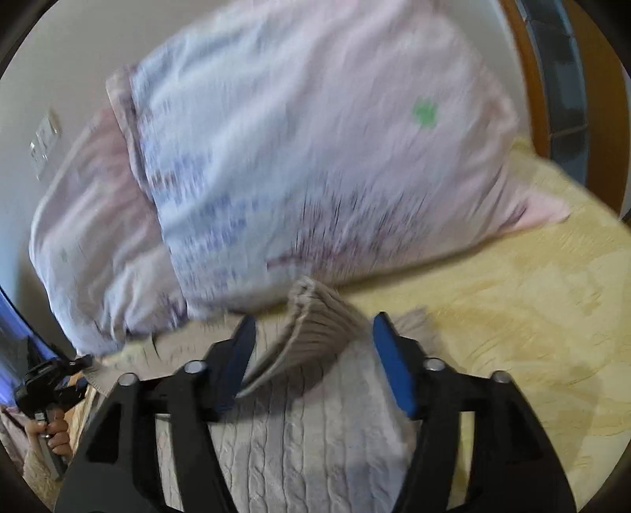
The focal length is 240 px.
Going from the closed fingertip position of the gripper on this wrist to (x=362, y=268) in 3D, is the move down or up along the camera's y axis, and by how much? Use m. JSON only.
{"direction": "up", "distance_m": 0.026}

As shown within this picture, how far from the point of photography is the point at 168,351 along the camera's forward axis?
26.6 cm

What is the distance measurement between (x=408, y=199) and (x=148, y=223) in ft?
0.998

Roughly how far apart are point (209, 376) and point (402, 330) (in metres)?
0.126

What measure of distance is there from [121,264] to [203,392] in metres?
0.318

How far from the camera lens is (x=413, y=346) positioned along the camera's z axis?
87mm

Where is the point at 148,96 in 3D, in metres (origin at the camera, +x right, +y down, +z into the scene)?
(-0.210, -0.201, 0.200)

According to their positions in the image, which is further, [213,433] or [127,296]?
[127,296]

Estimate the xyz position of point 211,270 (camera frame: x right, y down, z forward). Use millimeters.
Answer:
(-102, 13, 223)

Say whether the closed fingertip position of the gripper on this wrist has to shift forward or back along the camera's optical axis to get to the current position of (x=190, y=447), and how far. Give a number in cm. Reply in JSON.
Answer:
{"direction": "back", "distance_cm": 8.9}

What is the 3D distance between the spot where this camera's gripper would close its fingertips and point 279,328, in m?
0.102

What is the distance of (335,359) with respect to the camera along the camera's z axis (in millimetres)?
159

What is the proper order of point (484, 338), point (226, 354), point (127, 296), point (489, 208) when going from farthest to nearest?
point (127, 296)
point (489, 208)
point (484, 338)
point (226, 354)

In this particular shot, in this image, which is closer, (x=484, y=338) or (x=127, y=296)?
(x=484, y=338)

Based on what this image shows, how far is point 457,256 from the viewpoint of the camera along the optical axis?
0.202 meters

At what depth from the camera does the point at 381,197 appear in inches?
6.66

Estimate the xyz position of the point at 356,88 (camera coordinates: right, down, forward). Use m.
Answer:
(0.030, -0.124, 0.146)

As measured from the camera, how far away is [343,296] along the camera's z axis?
0.744 ft

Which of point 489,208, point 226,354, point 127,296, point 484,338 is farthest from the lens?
point 127,296

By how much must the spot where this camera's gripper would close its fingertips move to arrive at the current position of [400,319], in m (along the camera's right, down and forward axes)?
(0.059, 0.008, 0.031)

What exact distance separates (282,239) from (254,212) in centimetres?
3.2

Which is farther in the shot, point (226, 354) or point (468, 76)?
point (468, 76)

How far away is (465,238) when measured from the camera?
0.184 metres

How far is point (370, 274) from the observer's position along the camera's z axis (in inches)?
8.31

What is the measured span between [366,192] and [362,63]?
0.106 meters

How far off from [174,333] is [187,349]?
0.056 metres

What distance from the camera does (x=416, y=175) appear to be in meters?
0.159
